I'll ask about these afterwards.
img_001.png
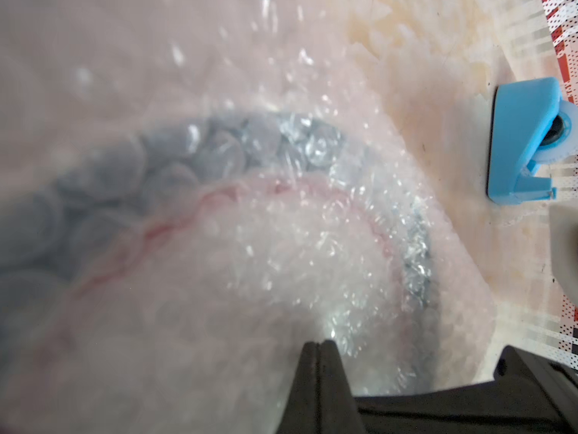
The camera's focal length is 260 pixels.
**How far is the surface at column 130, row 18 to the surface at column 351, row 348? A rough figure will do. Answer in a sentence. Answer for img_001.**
They're about 13 centimetres apart.

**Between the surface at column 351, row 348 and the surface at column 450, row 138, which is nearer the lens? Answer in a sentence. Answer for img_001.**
The surface at column 351, row 348 sits closer.

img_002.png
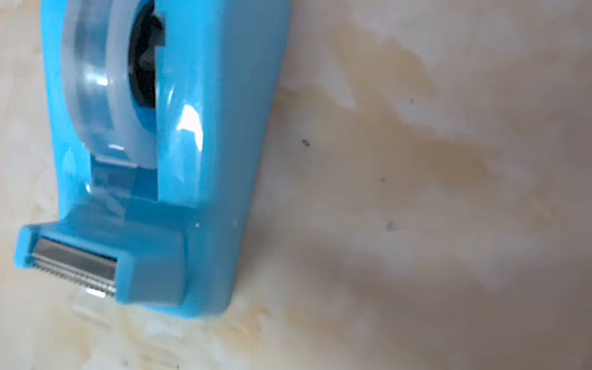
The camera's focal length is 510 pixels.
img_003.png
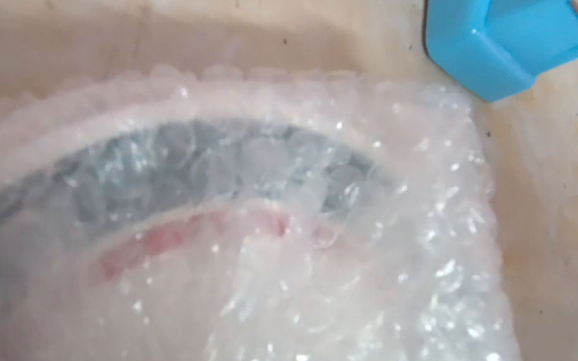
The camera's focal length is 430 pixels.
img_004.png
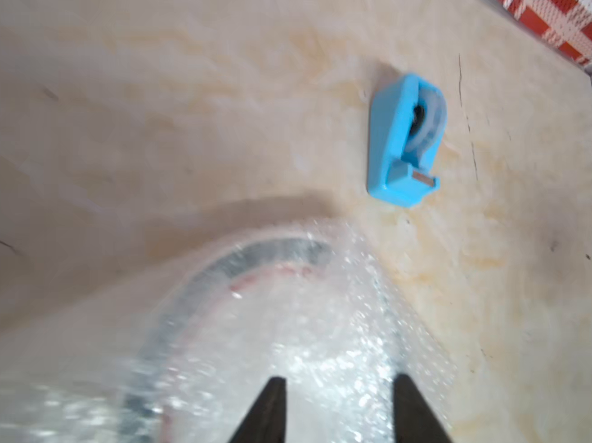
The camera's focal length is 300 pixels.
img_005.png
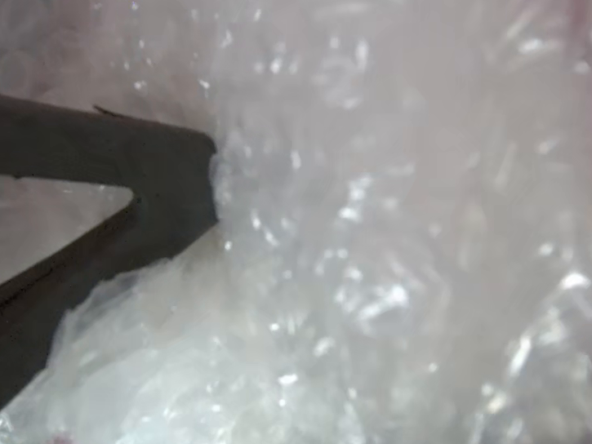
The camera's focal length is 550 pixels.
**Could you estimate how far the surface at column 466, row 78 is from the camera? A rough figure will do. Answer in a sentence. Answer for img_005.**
The surface at column 466, row 78 sits about 9 centimetres away.

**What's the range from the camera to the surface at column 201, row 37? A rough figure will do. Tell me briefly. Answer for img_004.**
22 centimetres.

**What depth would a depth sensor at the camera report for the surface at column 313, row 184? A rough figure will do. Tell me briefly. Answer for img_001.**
Close to 10 centimetres.

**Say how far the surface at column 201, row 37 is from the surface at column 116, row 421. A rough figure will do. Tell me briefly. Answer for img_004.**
approx 22 centimetres

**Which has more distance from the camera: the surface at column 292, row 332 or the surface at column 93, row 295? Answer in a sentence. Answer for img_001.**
That would be the surface at column 292, row 332.

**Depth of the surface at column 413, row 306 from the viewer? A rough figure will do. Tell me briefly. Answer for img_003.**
Around 11 centimetres.

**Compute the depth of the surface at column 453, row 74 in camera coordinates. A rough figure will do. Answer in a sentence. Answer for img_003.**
It's roughly 17 centimetres from the lens.

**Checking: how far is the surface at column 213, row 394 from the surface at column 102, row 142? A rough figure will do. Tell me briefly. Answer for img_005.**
5 centimetres

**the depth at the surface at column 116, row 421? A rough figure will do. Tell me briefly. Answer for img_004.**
Roughly 17 centimetres.

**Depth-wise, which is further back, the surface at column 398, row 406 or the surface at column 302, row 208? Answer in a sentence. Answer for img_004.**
I'd go with the surface at column 302, row 208.

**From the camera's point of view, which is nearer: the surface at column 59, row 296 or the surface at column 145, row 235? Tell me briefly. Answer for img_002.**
Should be the surface at column 145, row 235.

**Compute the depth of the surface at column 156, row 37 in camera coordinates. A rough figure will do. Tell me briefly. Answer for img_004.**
21 centimetres.

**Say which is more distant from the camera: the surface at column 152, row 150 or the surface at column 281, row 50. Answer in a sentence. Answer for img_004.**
The surface at column 281, row 50 is deeper.

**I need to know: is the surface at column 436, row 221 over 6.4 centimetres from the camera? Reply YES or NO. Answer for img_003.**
YES

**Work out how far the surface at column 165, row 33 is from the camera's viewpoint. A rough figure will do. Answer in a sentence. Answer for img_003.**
That's 10 centimetres.

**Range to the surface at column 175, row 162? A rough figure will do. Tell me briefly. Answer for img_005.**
Roughly 10 centimetres.

